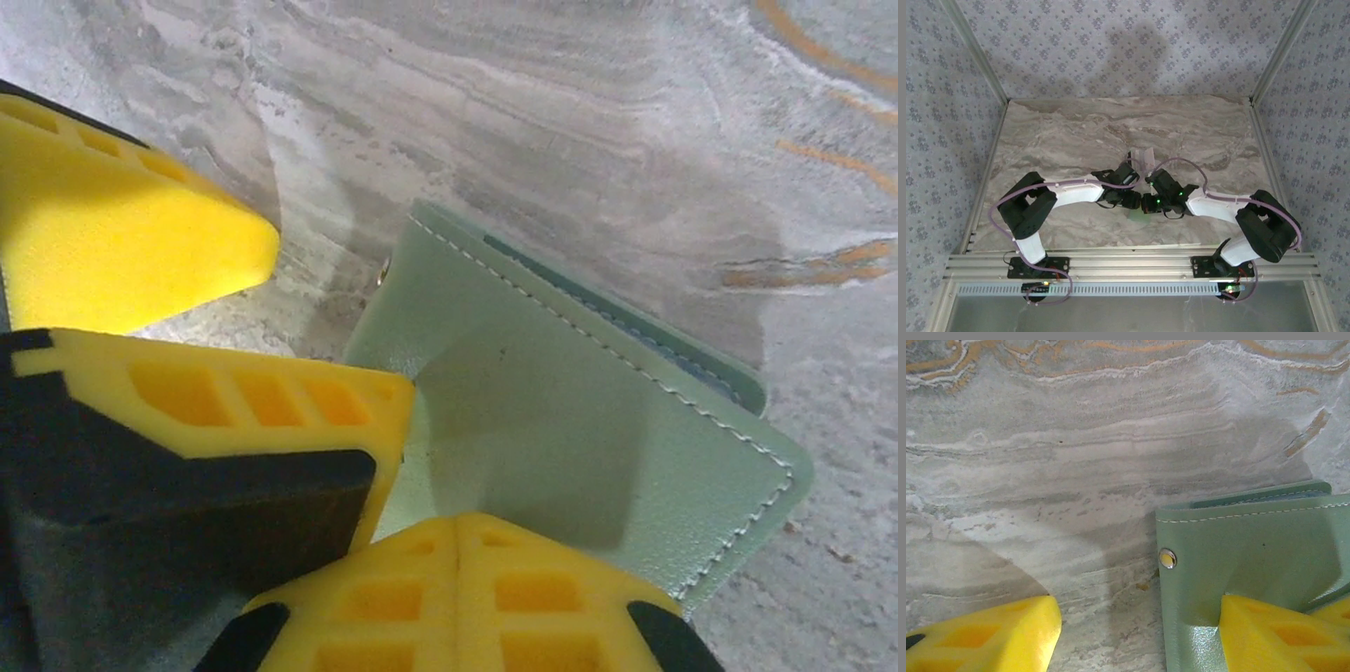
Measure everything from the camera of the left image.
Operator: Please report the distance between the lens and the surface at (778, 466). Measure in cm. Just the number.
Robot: 7.6
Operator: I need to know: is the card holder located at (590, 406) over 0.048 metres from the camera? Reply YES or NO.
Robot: YES
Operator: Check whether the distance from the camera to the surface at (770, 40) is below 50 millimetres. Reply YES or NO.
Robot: NO
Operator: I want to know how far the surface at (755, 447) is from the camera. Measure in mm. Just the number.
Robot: 76
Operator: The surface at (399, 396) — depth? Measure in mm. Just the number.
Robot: 93
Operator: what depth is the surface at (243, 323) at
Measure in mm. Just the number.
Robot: 145
